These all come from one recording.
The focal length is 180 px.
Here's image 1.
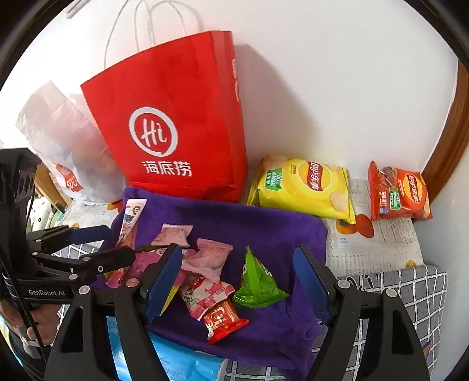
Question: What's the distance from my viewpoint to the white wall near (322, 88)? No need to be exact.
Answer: About 0.22 meters.

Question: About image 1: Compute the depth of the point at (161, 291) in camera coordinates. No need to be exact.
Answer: About 0.08 meters.

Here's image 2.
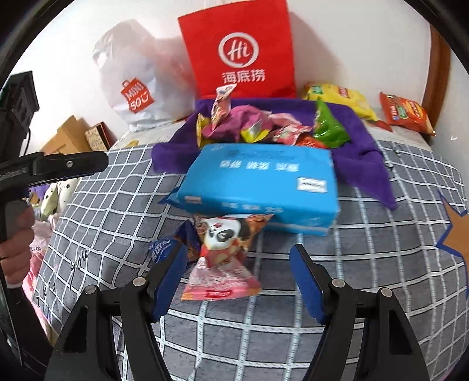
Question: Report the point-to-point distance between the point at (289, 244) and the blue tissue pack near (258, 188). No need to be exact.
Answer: About 0.07 meters.

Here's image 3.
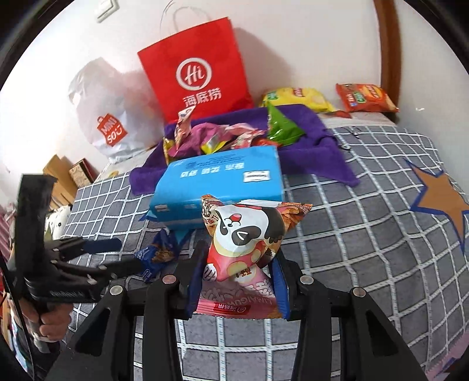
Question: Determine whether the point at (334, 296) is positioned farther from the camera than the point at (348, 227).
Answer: No.

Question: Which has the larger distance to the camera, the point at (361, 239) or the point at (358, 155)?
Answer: The point at (358, 155).

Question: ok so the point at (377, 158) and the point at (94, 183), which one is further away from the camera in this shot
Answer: The point at (94, 183).

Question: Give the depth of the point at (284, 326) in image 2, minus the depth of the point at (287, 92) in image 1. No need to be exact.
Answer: -0.12 meters.

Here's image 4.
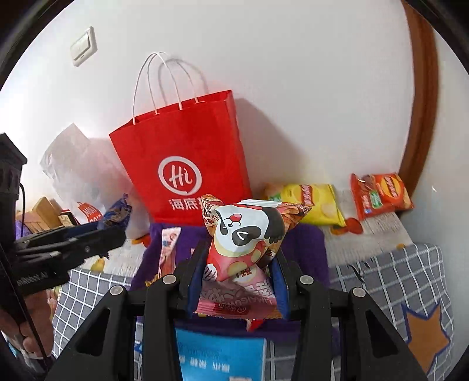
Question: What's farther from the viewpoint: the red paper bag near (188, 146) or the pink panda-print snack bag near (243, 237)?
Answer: The red paper bag.

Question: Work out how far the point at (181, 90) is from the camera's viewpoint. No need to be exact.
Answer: About 0.30 meters.

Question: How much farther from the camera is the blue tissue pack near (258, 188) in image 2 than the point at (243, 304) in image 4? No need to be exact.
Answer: 0.06 meters.

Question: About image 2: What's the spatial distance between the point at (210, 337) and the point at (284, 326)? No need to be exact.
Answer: About 0.07 meters.

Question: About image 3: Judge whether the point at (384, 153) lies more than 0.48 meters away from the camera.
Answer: No.

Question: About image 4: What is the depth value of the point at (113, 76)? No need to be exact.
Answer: About 0.25 meters.

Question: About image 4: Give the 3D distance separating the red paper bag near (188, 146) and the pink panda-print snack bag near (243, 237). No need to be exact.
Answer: About 0.22 meters.

